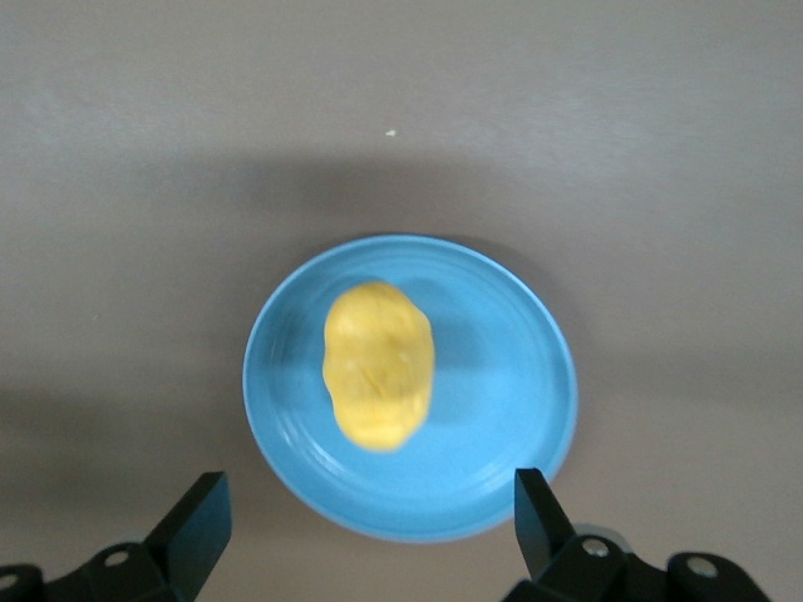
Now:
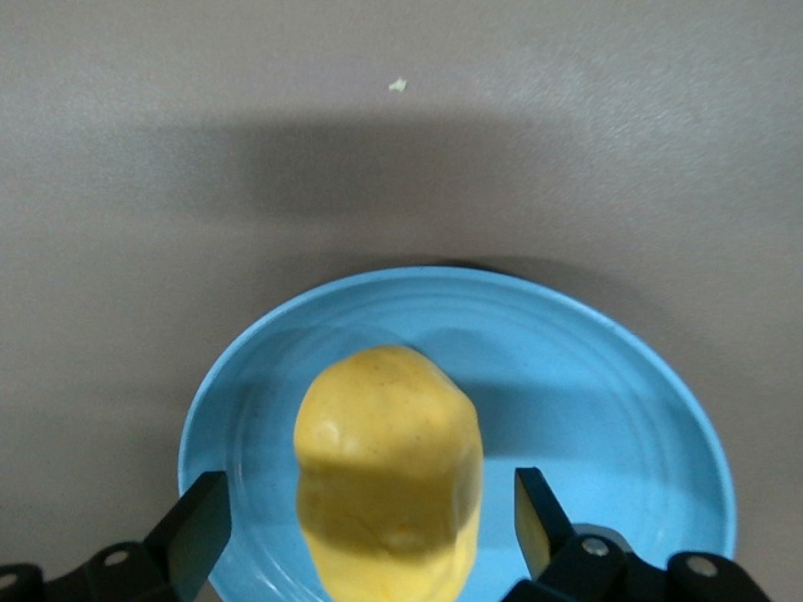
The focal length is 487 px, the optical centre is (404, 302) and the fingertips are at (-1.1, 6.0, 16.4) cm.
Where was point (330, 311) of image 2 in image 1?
[344, 263]
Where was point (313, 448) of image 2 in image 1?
[338, 333]
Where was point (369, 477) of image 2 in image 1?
[369, 348]
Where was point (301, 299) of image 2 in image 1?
[327, 254]
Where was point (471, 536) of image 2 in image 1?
[424, 395]
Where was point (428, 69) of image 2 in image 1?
[410, 125]
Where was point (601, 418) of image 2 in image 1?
[506, 338]
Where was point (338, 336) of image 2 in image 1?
[348, 281]
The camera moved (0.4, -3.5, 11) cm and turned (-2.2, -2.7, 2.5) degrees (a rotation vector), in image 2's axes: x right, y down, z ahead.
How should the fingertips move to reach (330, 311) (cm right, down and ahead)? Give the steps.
In image 1: (344, 263)
Lens distortion: small
Corrected for the turn = (344, 263) rotated by (2.2, 2.7, -2.5) degrees = (365, 247)
Shift in y = 247 - 311 = -64 px
Pixels from centre = 247 - 302 = -55 px
Depth = (focal length · move down - pixels from centre · move ahead) / shift = (487 · (-3.5) - (-55) · 11) / (-64) = (-1704.5 - (-605)) / (-64) = -1099.5 / (-64) = 17.2 cm
Right of the camera = (x - centre x) · depth / focal length = (330 - 404) · 17.2 / 487 = -2.6 cm
Down from the camera = (y - centre y) · depth / focal length = (311 - 302) · 17.2 / 487 = 0.3 cm
From the fingertips = (right, down, depth) - fingertips = (-2.6, 0.3, 17.2) - (-1.1, 6.0, 16.4) = (-1.5, -5.7, 0.8) cm
Between the fingers? no
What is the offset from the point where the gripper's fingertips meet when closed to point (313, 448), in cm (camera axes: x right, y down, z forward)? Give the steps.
In image 1: (338, 333)
Lens distortion: small
Corrected for the turn = (338, 333) rotated by (2.2, 2.7, -2.5) degrees = (362, 316)
Shift in y = 316 - 448 = -132 px
Pixels from centre = 316 - 302 = 14 px
Depth = (focal length · move down - pixels from centre · move ahead) / shift = (487 · (-3.5) - 14 · 11) / (-132) = (-1704.5 - 154) / (-132) = -1858.5 / (-132) = 14.1 cm
Right of the camera = (x - centre x) · depth / focal length = (313 - 404) · 14.1 / 487 = -2.6 cm
Down from the camera = (y - centre y) · depth / focal length = (448 - 302) · 14.1 / 487 = 4.2 cm
From the fingertips = (right, down, depth) - fingertips = (-2.6, 4.2, 14.1) - (-1.1, 6.0, 16.4) = (-1.5, -1.8, -2.3) cm
Between the fingers? no
